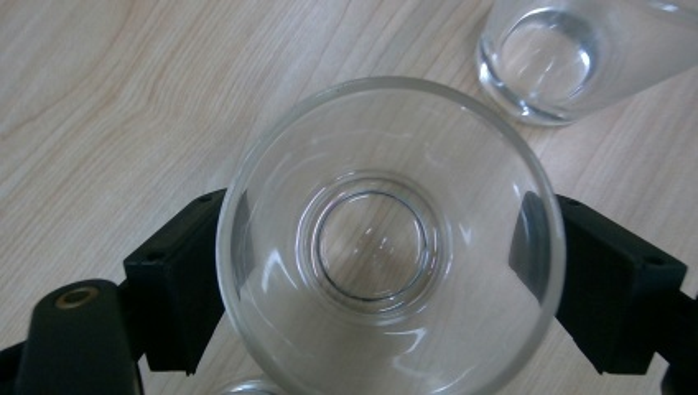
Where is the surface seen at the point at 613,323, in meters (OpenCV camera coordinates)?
(0.053, 0.025, 0.071)

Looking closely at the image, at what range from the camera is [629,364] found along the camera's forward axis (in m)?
0.07

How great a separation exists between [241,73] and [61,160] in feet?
0.30

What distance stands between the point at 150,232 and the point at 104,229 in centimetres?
2.2

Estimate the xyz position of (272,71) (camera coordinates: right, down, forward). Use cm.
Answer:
(-3.7, -6.0, 17.0)

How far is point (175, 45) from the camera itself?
172mm

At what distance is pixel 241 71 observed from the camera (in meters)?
0.17

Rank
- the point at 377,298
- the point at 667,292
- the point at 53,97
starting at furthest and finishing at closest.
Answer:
the point at 53,97 > the point at 377,298 > the point at 667,292

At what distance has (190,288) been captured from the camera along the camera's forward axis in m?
0.07

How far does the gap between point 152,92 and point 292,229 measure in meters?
0.10

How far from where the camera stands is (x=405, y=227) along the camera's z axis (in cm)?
15.7

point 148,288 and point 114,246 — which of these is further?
point 114,246

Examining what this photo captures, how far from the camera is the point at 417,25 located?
171 mm

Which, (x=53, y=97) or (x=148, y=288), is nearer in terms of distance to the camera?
(x=148, y=288)

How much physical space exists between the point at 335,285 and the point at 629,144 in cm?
14.8

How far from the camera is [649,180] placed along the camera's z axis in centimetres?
15.9

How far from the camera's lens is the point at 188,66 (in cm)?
17.1

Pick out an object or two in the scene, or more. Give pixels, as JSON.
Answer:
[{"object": "clear empty drinking glass", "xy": [392, 247]}]
